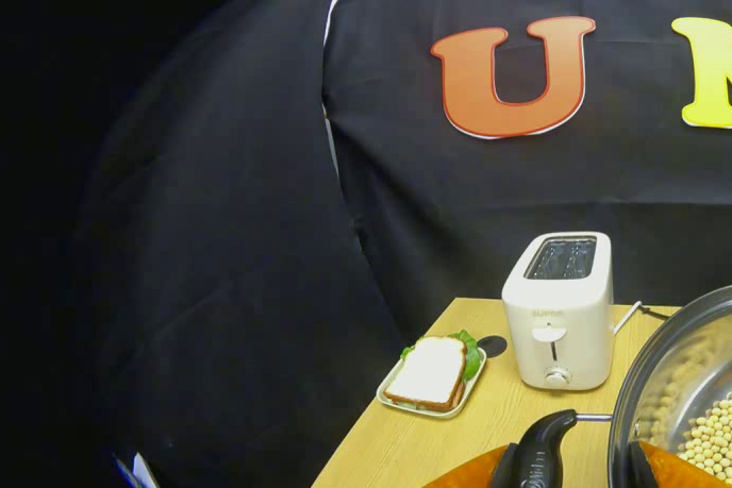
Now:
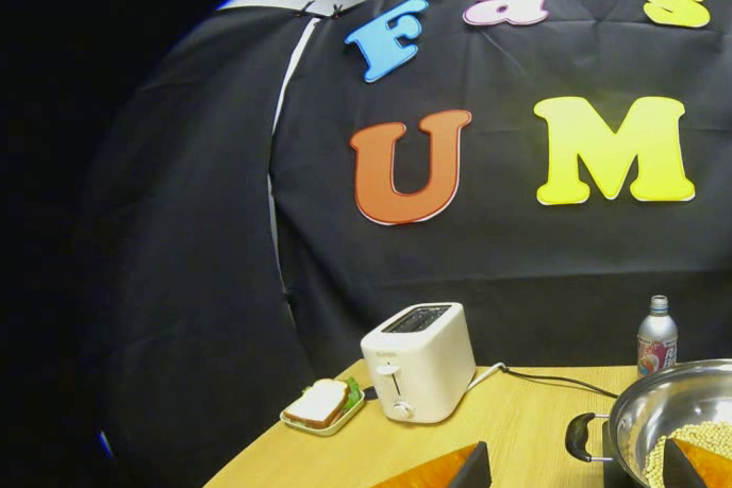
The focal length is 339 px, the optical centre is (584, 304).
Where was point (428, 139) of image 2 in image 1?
[540, 45]
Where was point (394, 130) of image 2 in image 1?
[492, 35]
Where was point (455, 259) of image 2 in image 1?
[580, 179]
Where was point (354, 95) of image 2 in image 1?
[428, 6]
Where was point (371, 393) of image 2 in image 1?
[492, 351]
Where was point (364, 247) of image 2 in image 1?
[457, 165]
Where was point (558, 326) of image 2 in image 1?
[694, 263]
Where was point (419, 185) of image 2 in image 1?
[532, 94]
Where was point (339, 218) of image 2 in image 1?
[421, 135]
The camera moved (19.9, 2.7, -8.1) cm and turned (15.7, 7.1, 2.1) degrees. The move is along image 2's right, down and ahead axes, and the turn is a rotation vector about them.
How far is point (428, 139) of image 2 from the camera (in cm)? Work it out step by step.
Match in image 1: (540, 45)
Lens distortion: too large to triangulate
Depth ~ 62.6 cm
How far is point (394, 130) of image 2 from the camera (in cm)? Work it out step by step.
Match in image 1: (492, 35)
Lens distortion: too large to triangulate
Depth ~ 60.3 cm
